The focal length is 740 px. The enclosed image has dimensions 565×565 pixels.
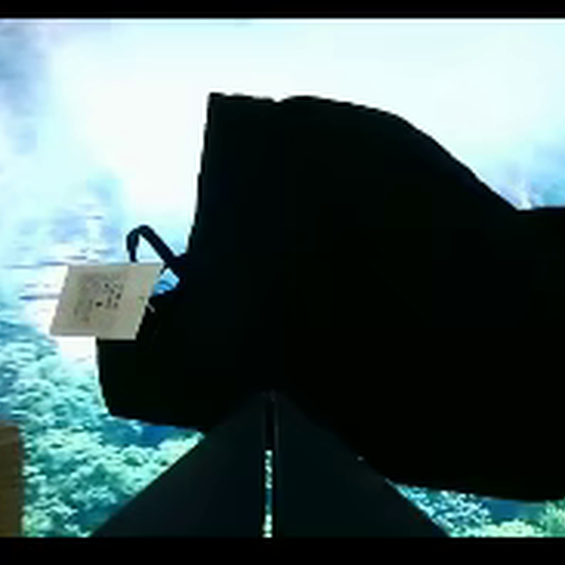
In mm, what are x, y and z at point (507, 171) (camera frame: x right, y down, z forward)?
(151, -74, 501)

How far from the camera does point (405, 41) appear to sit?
522mm

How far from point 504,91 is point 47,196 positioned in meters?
0.318

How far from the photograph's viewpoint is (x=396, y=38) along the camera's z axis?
1.715 feet

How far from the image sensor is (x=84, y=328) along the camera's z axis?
1.554 ft

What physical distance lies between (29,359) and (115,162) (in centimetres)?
14.3

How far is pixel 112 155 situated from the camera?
49.8cm

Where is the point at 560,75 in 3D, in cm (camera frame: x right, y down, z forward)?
(19.1, -14.2, 51.6)

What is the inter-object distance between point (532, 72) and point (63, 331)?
0.362 meters

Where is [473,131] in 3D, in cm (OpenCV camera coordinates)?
(12.9, -10.3, 50.7)

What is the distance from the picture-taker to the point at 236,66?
1.693ft

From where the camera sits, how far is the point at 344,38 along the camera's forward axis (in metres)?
0.522

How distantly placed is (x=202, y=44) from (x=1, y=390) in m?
0.273

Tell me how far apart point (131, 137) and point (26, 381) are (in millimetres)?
176

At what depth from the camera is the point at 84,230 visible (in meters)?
0.488

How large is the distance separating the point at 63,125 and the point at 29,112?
0.026 m

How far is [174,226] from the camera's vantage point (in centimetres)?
48.9

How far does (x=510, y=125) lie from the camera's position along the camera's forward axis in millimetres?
508
